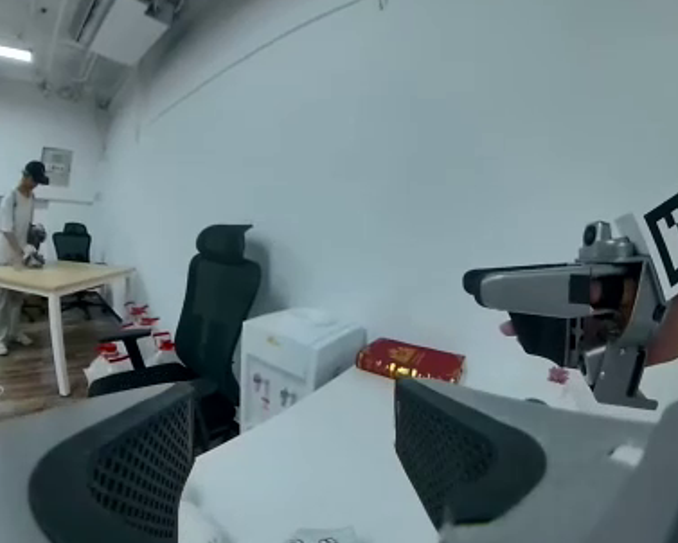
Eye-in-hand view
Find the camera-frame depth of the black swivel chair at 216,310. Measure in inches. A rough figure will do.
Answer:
43 inches
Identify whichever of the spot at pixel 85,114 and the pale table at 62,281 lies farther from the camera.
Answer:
the spot at pixel 85,114
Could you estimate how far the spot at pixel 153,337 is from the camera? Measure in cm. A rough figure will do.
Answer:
136 centimeters
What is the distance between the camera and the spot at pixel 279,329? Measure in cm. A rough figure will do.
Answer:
81 centimeters
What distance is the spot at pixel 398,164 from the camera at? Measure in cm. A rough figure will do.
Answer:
87 centimeters
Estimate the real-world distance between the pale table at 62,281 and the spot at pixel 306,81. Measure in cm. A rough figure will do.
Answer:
195 centimeters
